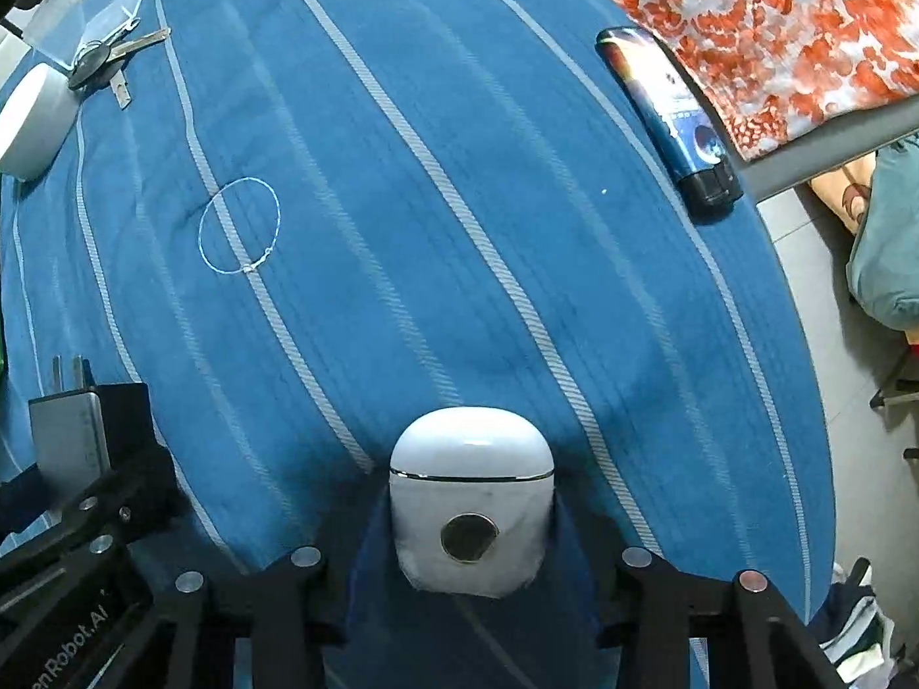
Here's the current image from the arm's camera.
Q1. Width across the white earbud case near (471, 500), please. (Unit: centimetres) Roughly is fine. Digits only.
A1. 4

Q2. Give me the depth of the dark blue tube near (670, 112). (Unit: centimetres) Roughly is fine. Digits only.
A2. 11

